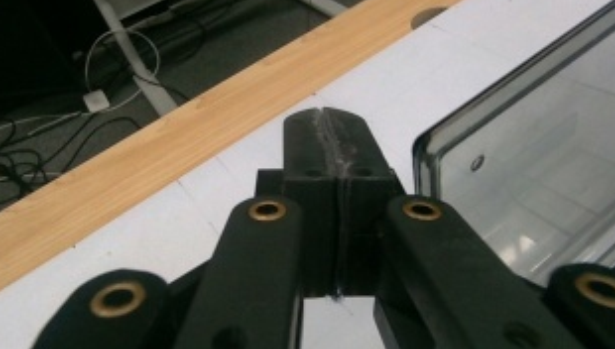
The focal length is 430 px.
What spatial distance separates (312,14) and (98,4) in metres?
0.758

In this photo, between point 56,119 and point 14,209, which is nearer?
point 14,209

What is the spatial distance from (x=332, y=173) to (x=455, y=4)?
338 millimetres

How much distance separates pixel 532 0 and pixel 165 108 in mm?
1262

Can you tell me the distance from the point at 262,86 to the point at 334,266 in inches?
11.98

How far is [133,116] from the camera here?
148.0cm

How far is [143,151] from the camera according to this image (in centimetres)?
35.7

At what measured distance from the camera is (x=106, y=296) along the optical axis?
62 mm

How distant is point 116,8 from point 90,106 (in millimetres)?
356

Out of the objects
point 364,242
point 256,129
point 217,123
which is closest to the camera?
point 364,242

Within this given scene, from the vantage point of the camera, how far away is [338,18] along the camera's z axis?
0.427 meters

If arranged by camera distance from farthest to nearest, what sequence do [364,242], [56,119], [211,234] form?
1. [56,119]
2. [211,234]
3. [364,242]

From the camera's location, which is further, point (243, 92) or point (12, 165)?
point (12, 165)

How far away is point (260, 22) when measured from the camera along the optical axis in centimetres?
168.6

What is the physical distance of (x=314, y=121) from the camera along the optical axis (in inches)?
5.00

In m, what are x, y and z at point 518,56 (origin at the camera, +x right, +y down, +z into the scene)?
(0.155, -0.087, 0.319)

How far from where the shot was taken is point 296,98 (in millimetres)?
362

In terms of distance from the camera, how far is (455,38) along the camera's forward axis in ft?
1.128

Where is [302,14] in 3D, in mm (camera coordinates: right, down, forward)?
(-20, -621, 1668)

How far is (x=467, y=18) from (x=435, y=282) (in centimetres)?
34.8

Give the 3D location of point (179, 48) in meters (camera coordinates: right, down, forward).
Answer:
(-0.501, -0.493, 1.664)

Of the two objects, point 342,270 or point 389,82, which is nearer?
point 342,270

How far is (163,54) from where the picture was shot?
165.5 centimetres
